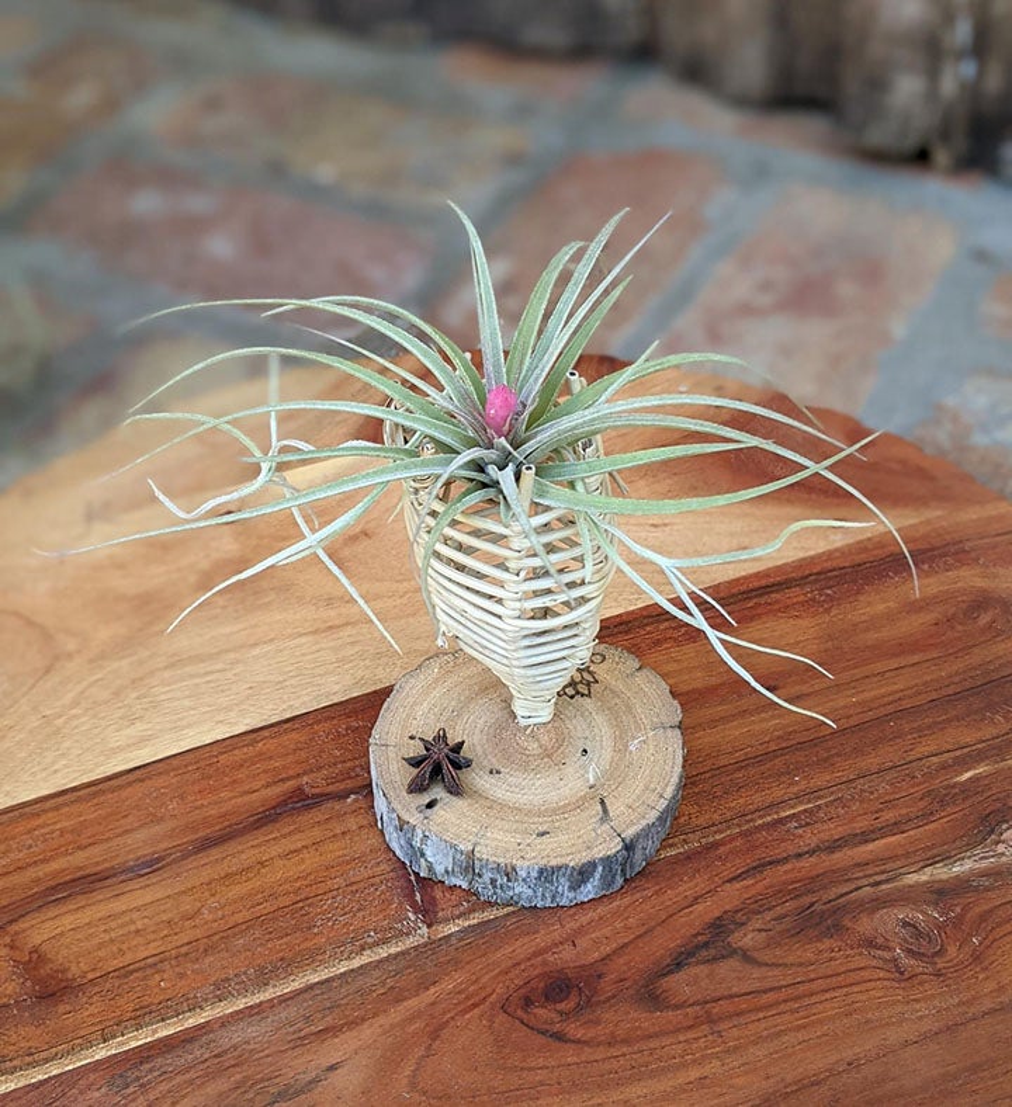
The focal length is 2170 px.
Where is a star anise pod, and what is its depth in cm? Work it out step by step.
Location: (437, 763)
Edges: (420, 791), (449, 741)
Apparent size = √((449 - 420)² + (791 - 741)²) = 58 px
Actual size ≈ 1.8 cm
Depth = focal length × actual size / apparent size = 2170 × 1.8 / 58 = 67.3 cm
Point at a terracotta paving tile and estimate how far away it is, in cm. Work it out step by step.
Location: (228, 238)
Edges: (45, 207), (419, 269)
Apparent size = √((419 - 45)² + (269 - 207)²) = 379 px
Actual size ≈ 22.0 cm
Depth = focal length × actual size / apparent size = 2170 × 22.0 / 379 = 126.0 cm
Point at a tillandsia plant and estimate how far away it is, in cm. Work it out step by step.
Location: (513, 469)
Edges: (153, 396), (907, 554)
Apparent size = √((907 - 153)² + (554 - 396)²) = 770 px
Actual size ≈ 22.0 cm
Depth = focal length × actual size / apparent size = 2170 × 22.0 / 770 = 62.0 cm
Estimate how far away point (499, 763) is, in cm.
66.7
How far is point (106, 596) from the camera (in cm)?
74.2
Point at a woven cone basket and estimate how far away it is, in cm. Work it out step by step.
Location: (512, 590)
Edges: (391, 436), (568, 680)
Apparent size = √((568 - 391)² + (680 - 436)²) = 301 px
Actual size ≈ 8.7 cm
Depth = focal length × actual size / apparent size = 2170 × 8.7 / 301 = 62.7 cm
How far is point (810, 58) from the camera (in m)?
1.262
